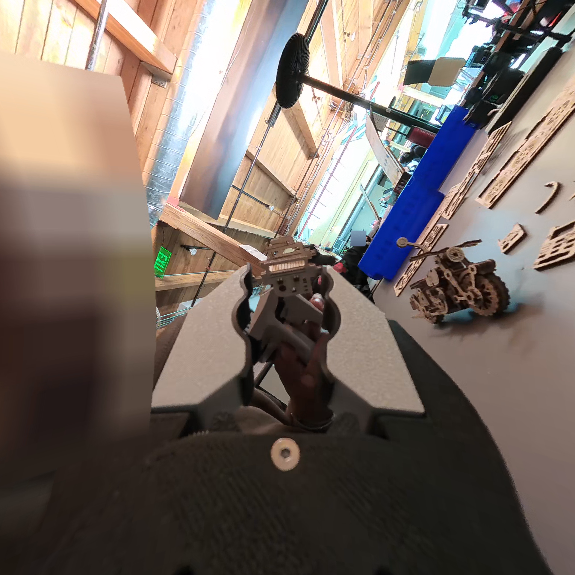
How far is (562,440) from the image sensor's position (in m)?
0.100

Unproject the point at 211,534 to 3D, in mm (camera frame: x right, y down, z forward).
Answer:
(-13, 41, 40)

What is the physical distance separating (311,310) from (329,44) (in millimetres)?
6235

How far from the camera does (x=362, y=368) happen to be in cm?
7.3

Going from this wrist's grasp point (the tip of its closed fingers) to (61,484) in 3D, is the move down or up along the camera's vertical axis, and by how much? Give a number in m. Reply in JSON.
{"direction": "down", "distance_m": 0.054}

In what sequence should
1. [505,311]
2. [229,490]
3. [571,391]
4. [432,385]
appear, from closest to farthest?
1. [229,490]
2. [432,385]
3. [571,391]
4. [505,311]

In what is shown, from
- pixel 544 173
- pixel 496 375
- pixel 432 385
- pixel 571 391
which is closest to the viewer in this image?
pixel 432 385

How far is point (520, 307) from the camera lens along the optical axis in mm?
165

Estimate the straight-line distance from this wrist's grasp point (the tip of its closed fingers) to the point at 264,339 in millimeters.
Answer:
98

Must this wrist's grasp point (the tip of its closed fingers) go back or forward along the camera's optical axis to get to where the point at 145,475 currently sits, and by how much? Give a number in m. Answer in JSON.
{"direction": "back", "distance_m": 0.106}

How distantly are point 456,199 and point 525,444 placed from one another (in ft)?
1.642

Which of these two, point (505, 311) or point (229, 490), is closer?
point (229, 490)

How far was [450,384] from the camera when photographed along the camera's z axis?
0.224 ft

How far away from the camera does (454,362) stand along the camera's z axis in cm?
20.0

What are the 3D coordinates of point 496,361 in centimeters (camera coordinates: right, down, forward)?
(13.7, 4.8, 15.8)

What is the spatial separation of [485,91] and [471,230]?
565 mm

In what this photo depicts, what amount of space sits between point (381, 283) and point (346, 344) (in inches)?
32.68

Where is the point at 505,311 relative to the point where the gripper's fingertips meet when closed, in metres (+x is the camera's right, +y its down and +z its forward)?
(0.160, 0.032, 0.025)

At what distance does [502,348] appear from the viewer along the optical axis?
0.522 feet

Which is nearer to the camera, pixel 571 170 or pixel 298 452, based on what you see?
pixel 298 452

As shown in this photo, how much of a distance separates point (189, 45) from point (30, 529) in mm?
2719

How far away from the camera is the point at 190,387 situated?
67mm

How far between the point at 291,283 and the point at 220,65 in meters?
3.047

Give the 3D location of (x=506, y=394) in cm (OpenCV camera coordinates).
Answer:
(12.4, 6.1, 13.7)

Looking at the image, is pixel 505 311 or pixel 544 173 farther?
pixel 544 173

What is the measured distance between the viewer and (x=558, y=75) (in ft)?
1.147

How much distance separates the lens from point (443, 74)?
2199 millimetres
